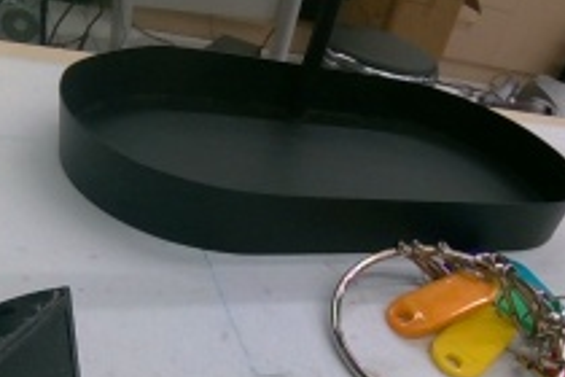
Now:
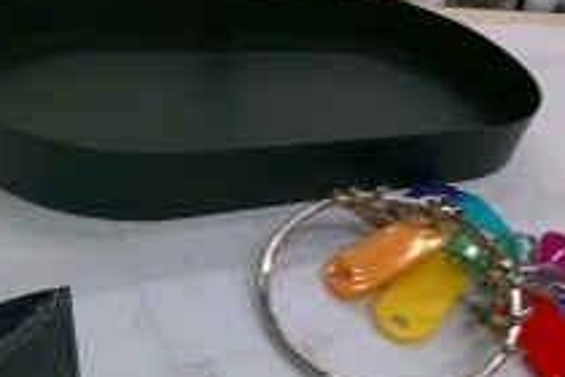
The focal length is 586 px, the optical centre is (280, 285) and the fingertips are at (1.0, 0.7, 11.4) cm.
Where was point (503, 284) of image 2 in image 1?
[551, 334]
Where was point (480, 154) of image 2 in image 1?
[524, 228]
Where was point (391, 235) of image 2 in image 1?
[448, 286]
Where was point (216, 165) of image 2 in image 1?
[300, 209]
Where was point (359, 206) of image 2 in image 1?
[420, 258]
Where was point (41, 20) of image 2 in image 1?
[145, 79]
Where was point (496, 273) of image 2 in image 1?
[544, 324]
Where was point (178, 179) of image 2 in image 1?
[266, 217]
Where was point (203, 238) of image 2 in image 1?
[280, 272]
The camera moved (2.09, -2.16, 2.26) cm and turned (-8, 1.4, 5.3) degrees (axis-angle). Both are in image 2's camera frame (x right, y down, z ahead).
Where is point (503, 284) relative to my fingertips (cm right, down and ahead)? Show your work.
Same point in image 1: (551, 334)
Lens distortion: small
With the camera's turn undone = (551, 334) rotated by (8, -1.4, -5.3) degrees = (534, 228)
Shift in y = 228 - 284 = -56 px
Pixels from centre = 228 - 285 = -57 px
Depth = (focal length * move down - pixels from centre * move ahead) / shift = (586 * (-2.16) - (-57) * 2.26) / (-56) = (-1265.76 - (-128.82)) / (-56) = -1136.94 / (-56) = 20.3 cm
Right of the camera = (x - centre x) * depth / focal length = (503 - 280) * 20.3 / 586 = 7.7 cm
Down from the camera = (y - centre y) * depth / focal length = (284 - 285) * 20.3 / 586 = 0.0 cm
From the fingertips = (right, down, depth) - fingertips = (7.7, 0.0, 20.3) - (1.0, 0.7, 11.4) = (6.7, -0.7, 8.9) cm
Would closing now pinch that exact spot? no
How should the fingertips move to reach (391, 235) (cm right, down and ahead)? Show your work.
Same point in image 1: (448, 286)
Lens distortion: small
With the camera's turn undone = (448, 286) rotated by (8, -1.4, -5.3) degrees = (430, 189)
Shift in y = 189 - 235 = -46 px
Pixels from centre = 189 - 285 = -96 px
Depth = (focal length * move down - pixels from centre * move ahead) / shift = (586 * (-2.16) - (-96) * 2.26) / (-46) = (-1265.76 - (-216.96)) / (-46) = -1048.8 / (-46) = 22.8 cm
Right of the camera = (x - centre x) * depth / focal length = (391 - 280) * 22.8 / 586 = 4.3 cm
Down from the camera = (y - centre y) * depth / focal length = (235 - 285) * 22.8 / 586 = -1.9 cm
From the fingertips = (right, down, depth) - fingertips = (4.3, -1.9, 22.8) - (1.0, 0.7, 11.4) = (3.3, -2.6, 11.4) cm
Would closing now pinch that exact spot? no
